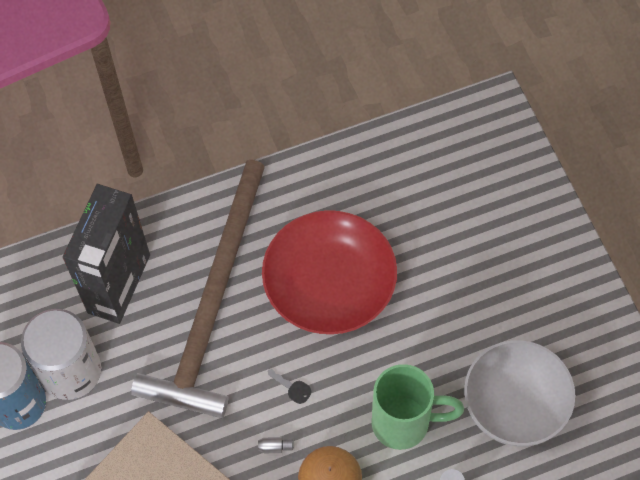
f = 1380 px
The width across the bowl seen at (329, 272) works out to 0.16 m.
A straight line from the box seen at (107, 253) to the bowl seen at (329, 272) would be 0.29 m long.
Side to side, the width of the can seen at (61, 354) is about 0.07 m.
